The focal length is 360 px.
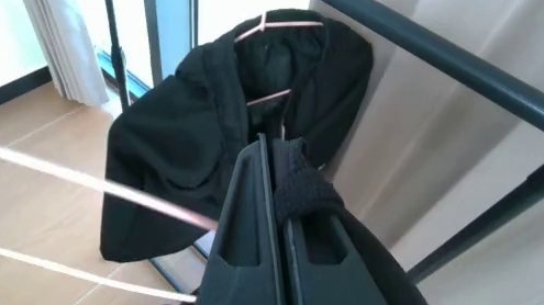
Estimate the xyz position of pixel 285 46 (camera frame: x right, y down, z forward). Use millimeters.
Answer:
(17, -150, 515)

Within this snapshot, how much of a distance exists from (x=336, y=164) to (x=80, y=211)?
3.359 ft

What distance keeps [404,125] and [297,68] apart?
240 mm

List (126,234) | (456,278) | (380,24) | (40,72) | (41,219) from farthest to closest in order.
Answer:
(40,72) > (41,219) > (456,278) > (126,234) > (380,24)

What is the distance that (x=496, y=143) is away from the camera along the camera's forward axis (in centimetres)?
55.7

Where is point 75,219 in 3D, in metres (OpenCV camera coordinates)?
(-0.751, 0.257, 1.292)

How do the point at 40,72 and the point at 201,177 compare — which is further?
the point at 40,72

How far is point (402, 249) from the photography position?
0.844 meters

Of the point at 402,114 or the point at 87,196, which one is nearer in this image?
the point at 402,114

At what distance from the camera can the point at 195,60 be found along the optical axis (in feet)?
1.378

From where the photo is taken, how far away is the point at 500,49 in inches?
19.54

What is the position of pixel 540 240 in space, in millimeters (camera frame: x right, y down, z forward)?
(432, 144, 603)

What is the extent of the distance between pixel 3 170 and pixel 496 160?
64.90 inches

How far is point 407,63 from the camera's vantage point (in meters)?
0.585

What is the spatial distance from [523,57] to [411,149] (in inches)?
9.37

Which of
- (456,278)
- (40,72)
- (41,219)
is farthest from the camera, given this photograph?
(40,72)

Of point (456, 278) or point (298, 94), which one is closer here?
point (298, 94)

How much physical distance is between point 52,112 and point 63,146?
8.83 inches

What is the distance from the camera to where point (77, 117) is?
5.289 feet

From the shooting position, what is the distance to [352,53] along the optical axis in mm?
543

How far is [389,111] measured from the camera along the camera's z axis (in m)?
0.663

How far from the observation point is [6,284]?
3.641 feet

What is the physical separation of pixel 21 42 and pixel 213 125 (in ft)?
5.239
